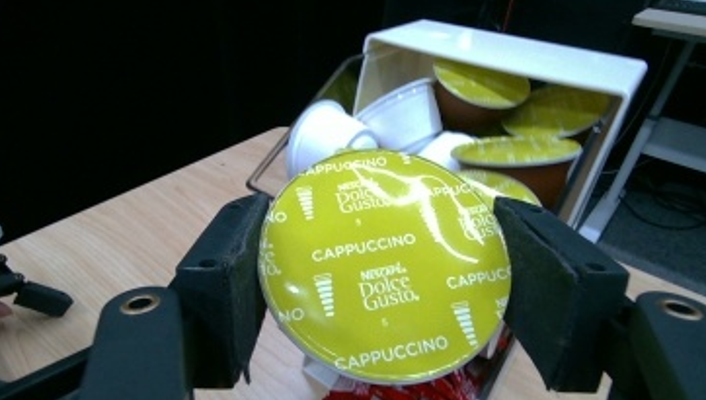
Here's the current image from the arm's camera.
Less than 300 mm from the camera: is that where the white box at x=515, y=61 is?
yes
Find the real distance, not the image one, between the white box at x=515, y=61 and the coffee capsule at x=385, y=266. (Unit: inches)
6.7 in
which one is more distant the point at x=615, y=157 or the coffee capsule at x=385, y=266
the point at x=615, y=157
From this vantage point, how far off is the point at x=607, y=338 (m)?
0.072 m
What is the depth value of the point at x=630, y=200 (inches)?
70.3 in
